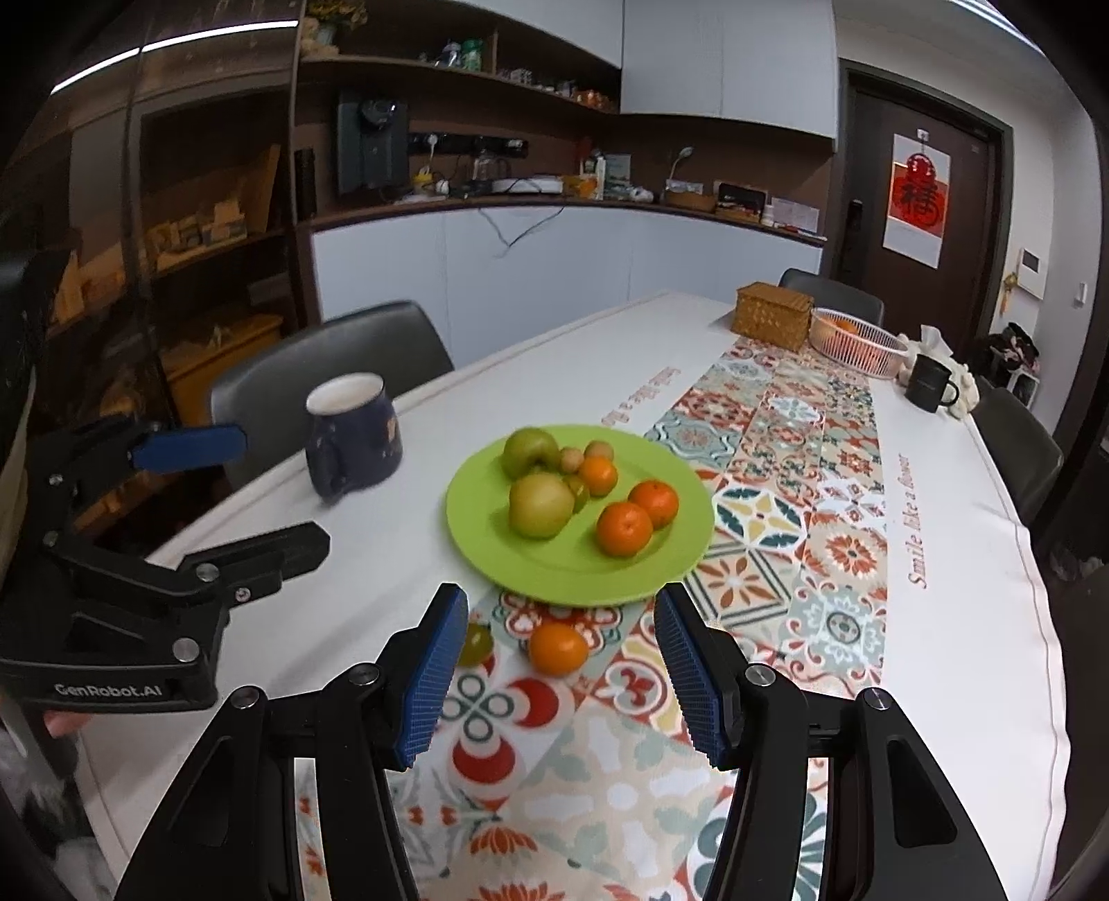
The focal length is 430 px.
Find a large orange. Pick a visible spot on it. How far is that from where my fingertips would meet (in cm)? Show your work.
Where the fingertips would meet: at (564, 595), depth ≈ 12.9 cm
Large orange: at (625, 527), depth ≈ 30.0 cm
Ahead = object depth − fingertip depth = 30.0 − 12.9 = 17.1 cm
Right of the fingertips ≈ 4.4 cm
Down from the fingertips ≈ -0.1 cm
Total distance = √(ahead² + right² + down²) = √(17.1² + 4.4² + (-0.1)²) = 17.7 cm
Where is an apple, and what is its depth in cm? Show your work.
Position in the image: (540, 502)
Opposite edges: (509, 505), (574, 505)
Apparent size = 574 − 509 = 65 px
Real size ≈ 4.8 cm
Distance from the camera = focal length × real size / apparent size = 430 × 4.8 / 65 = 31.8 cm
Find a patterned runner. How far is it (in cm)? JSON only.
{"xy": [548, 789], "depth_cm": 18.4}
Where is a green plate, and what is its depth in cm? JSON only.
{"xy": [568, 570], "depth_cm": 30.1}
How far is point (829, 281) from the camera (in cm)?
106.3
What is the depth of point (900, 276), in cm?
149.1
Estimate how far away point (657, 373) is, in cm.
61.5
